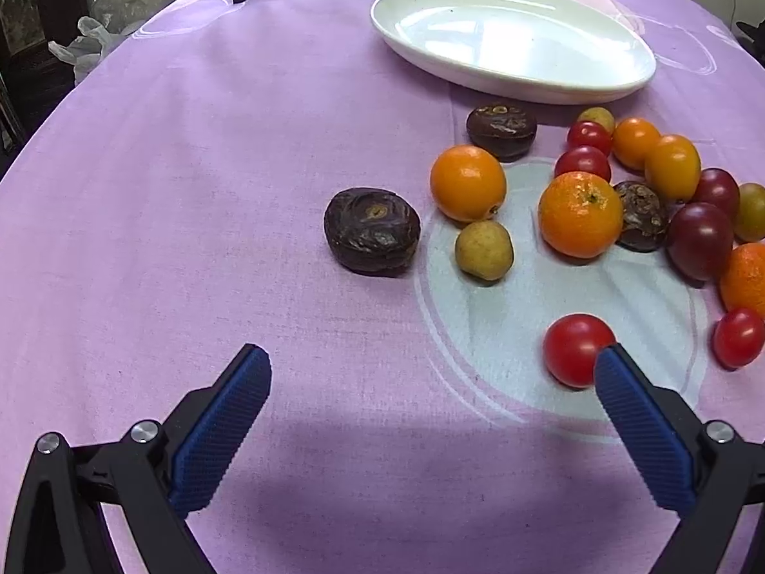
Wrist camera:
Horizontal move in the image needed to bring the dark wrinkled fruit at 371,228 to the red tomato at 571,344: right.
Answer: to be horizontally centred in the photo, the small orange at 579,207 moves left.
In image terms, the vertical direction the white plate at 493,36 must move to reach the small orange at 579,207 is down.
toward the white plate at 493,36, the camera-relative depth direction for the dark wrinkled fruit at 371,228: farther
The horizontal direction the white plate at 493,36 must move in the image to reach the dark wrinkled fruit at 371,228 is left.
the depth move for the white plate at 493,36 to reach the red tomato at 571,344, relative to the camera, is closer
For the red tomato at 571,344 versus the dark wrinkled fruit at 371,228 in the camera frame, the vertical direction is down.
